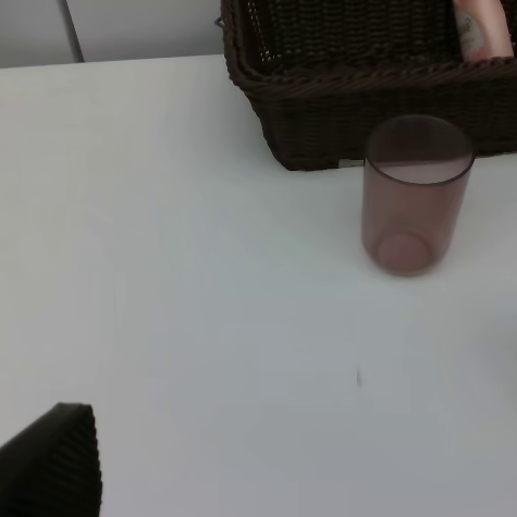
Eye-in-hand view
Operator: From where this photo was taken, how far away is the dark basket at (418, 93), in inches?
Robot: 19.2
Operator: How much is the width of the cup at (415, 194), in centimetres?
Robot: 6.4
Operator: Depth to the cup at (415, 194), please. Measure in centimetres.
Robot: 39.8
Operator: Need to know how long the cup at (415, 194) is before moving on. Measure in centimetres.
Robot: 11.5
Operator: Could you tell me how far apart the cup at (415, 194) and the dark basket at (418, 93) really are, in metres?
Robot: 0.124
